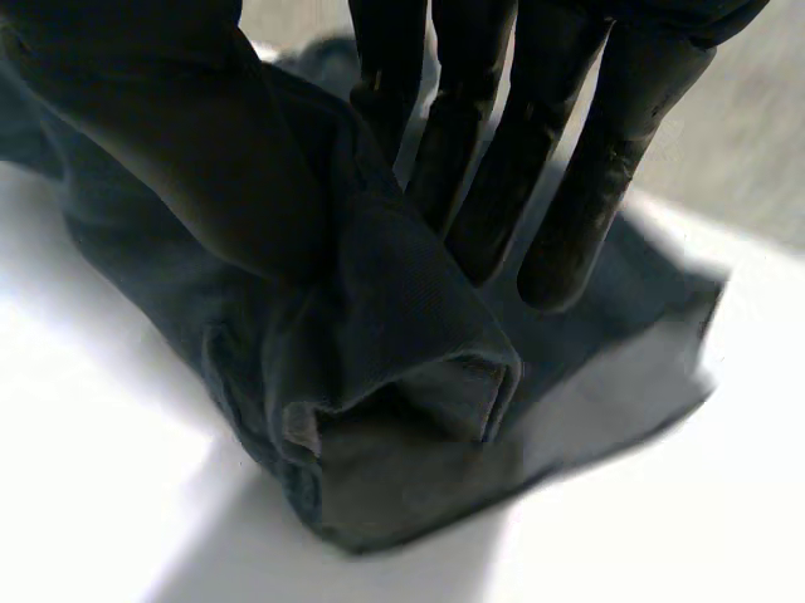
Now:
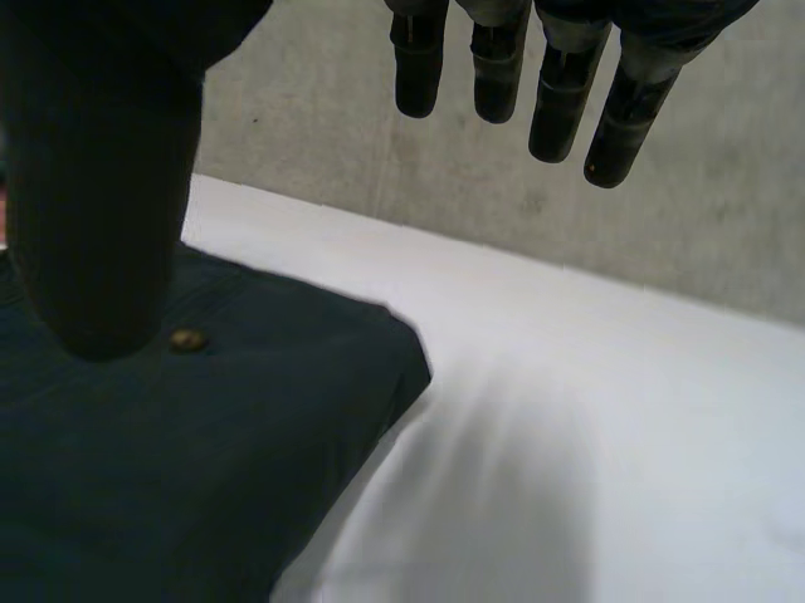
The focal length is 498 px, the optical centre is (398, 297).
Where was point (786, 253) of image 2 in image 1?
[786, 179]
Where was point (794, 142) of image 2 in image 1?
out of view
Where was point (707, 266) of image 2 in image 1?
[714, 184]
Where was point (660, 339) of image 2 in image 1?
[668, 234]
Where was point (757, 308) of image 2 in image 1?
[749, 227]
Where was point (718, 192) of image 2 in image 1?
[741, 115]
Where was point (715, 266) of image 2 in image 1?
[721, 185]
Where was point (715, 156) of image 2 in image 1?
[746, 79]
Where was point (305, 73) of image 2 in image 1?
out of view
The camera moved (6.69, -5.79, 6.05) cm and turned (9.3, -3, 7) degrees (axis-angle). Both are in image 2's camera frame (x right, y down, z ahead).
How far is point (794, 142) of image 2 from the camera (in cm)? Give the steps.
In image 1: out of view, so can't triangulate
Depth ≈ 49.9 cm
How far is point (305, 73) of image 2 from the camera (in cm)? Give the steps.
In image 1: out of view, so can't triangulate
Depth ≈ 67.6 cm
